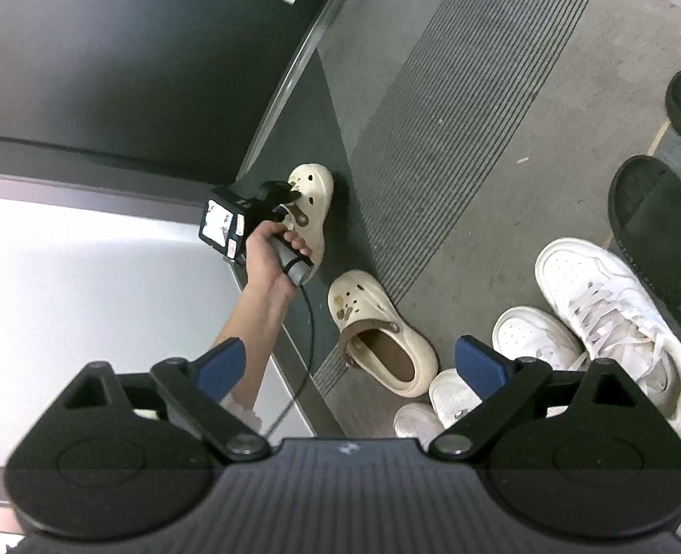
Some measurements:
Which is more close to camera, the spot at pixel (x=457, y=404) or the spot at pixel (x=143, y=157)? Answer: Out of the spot at pixel (x=457, y=404) and the spot at pixel (x=143, y=157), closest to the camera is the spot at pixel (x=457, y=404).
Which is more close to camera, the spot at pixel (x=292, y=257) or the spot at pixel (x=550, y=178)? Answer: Out of the spot at pixel (x=292, y=257) and the spot at pixel (x=550, y=178), closest to the camera is the spot at pixel (x=550, y=178).
Which is more close to camera, the spot at pixel (x=55, y=343) or the spot at pixel (x=92, y=184)? Answer: Out of the spot at pixel (x=55, y=343) and the spot at pixel (x=92, y=184), closest to the camera is the spot at pixel (x=55, y=343).
I want to know how far the spot at pixel (x=550, y=178) is from the spot at pixel (x=447, y=342). Round it. Answer: The segment joining the spot at pixel (x=550, y=178) and the spot at pixel (x=447, y=342) has a length of 11 inches.
At what distance from the camera does the spot at pixel (x=447, y=342) appear? Round it. Answer: From the look of it, the spot at pixel (x=447, y=342) is 20 inches from the camera.
